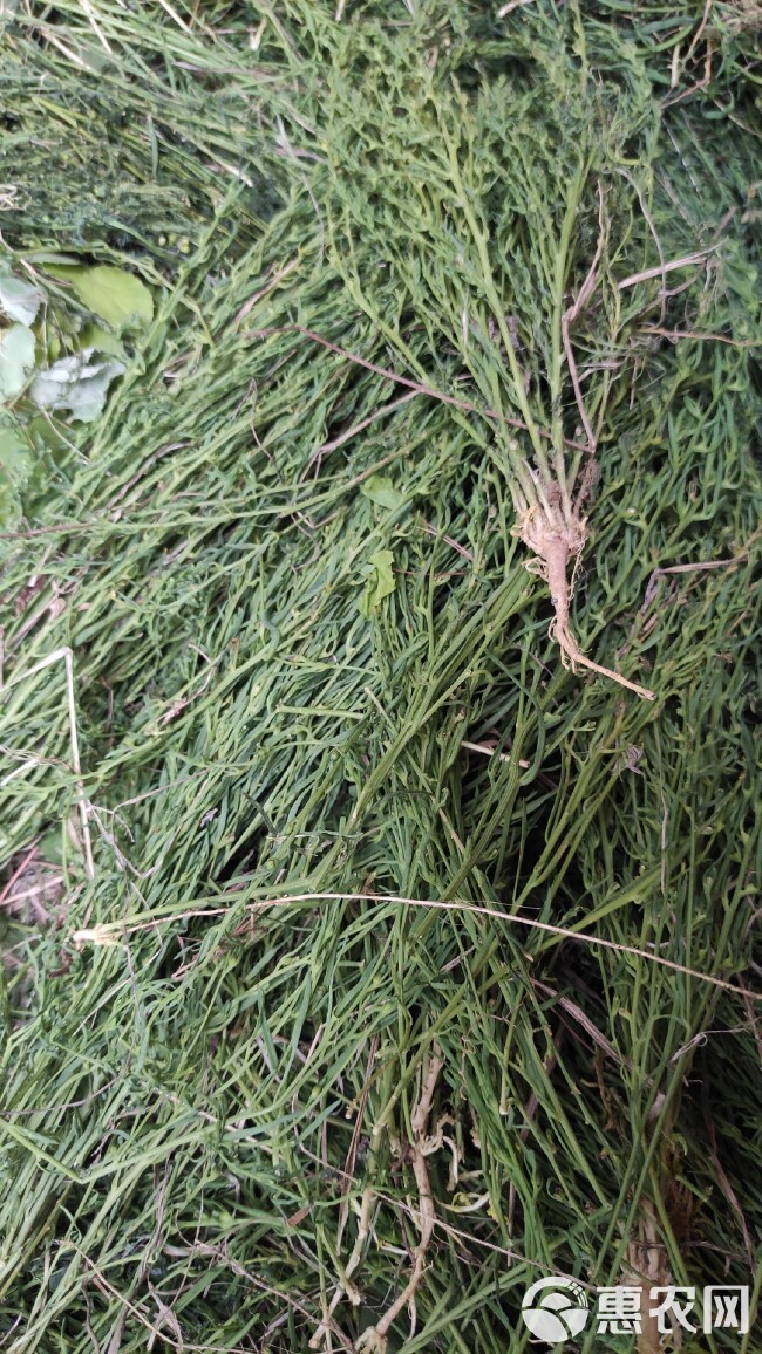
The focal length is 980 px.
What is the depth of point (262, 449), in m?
0.43
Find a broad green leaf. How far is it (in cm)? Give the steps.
Position in the image: (110, 294)
Endpoints: (50, 268), (152, 318)
Size in the image = √((152 − 50)² + (318 − 268)²) = 114 px
True size ≈ 5.6 cm
Depth = focal length × true size / size in the image = 980 × 5.6 / 114 = 48.1 cm
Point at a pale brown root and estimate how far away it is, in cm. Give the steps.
Position in the image: (555, 572)
Endpoints: (536, 508), (644, 699)
Size in the image = √((644 − 536)² + (699 − 508)²) = 219 px
True size ≈ 8.4 cm
Depth = focal length × true size / size in the image = 980 × 8.4 / 219 = 37.6 cm
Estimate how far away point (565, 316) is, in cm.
38.5
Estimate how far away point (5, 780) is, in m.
0.44
